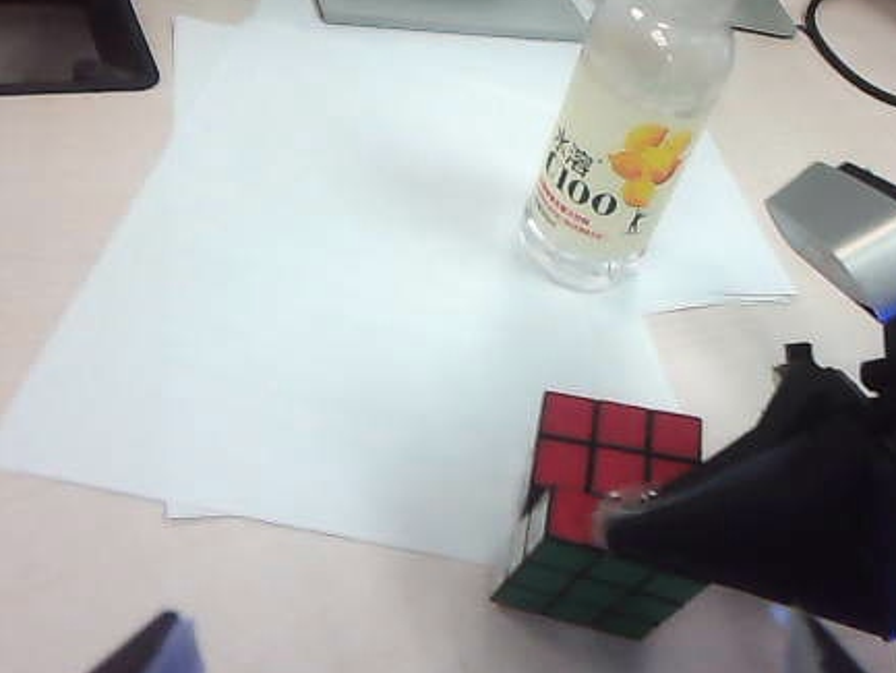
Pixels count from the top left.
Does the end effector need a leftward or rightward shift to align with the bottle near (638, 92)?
right
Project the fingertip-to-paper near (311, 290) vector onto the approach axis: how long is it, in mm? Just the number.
278
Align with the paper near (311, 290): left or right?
left
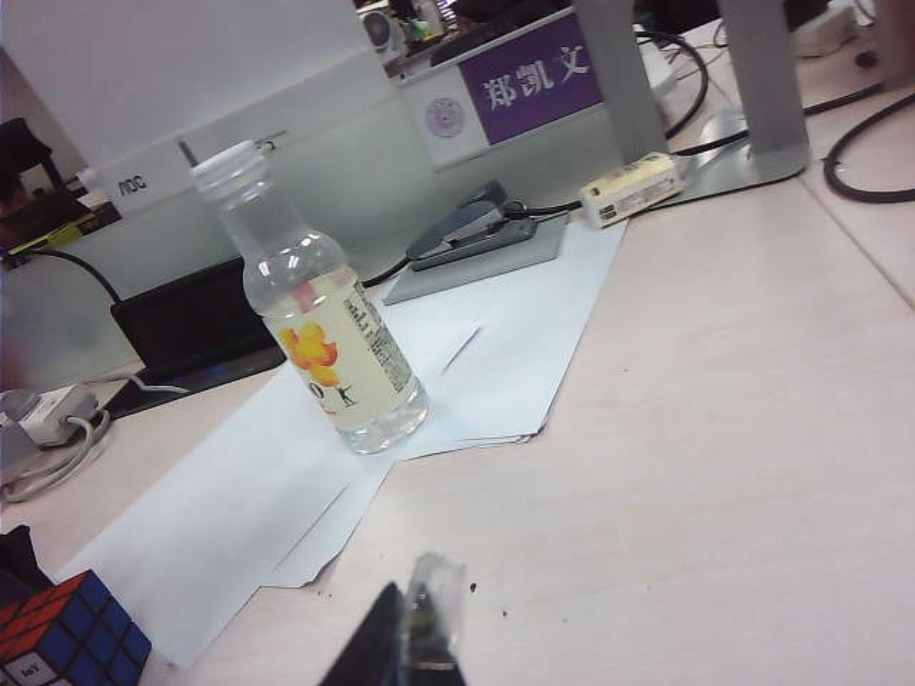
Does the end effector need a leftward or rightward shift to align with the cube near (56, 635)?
left
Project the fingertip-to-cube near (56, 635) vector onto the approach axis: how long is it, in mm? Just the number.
121
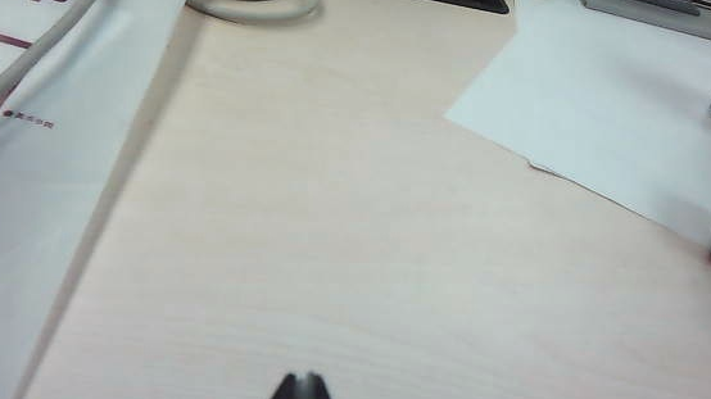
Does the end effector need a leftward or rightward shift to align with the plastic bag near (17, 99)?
left
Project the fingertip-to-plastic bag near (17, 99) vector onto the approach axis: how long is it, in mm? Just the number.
183
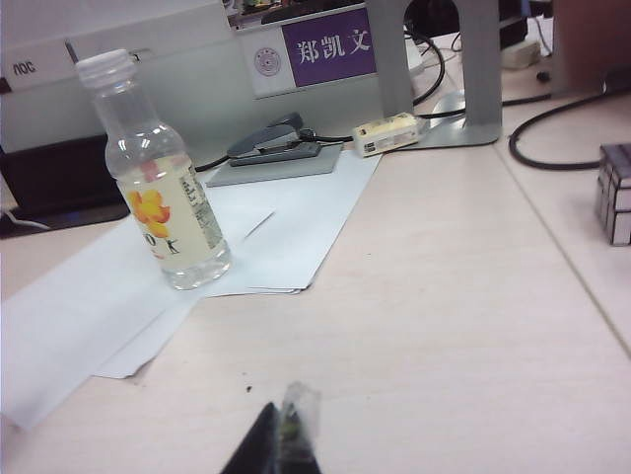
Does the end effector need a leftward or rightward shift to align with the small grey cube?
right
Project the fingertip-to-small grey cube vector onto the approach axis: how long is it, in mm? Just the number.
224
